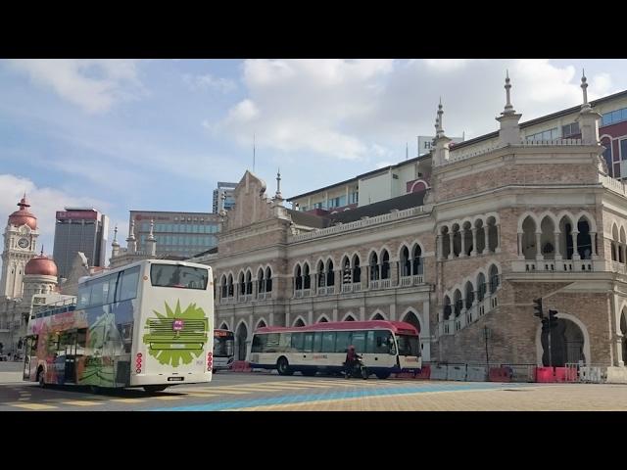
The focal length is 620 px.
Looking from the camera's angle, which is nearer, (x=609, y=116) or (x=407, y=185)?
(x=609, y=116)

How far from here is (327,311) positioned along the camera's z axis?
1576 inches

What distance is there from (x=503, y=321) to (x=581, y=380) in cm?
406

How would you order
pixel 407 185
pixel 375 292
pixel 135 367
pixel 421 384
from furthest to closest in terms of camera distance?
1. pixel 407 185
2. pixel 375 292
3. pixel 421 384
4. pixel 135 367

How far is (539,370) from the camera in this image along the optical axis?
25656 millimetres

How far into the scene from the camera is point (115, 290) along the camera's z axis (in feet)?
55.4

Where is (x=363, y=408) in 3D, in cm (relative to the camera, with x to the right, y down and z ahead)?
(97, 335, 1195)

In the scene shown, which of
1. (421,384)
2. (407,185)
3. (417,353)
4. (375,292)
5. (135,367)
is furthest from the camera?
(407,185)

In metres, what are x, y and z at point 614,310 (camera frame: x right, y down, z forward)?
(13.54, 3.41, 27.88)

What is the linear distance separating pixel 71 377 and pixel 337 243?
23505 millimetres

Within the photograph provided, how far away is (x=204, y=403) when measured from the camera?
44.3 ft

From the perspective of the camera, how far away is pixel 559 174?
29.0 meters

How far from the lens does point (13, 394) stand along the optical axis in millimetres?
17766

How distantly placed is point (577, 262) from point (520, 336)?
168 inches

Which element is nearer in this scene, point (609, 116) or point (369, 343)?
point (369, 343)

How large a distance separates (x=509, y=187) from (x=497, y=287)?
4.71m

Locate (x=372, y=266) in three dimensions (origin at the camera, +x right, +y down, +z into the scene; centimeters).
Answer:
(362, 194, 3788)

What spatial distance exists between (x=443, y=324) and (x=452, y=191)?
22.7ft

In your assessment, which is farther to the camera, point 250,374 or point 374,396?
point 250,374

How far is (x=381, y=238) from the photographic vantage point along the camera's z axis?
122 ft

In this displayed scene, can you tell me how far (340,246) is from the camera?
40000 millimetres

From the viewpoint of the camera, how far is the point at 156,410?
472 inches

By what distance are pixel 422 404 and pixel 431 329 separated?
20.5 m
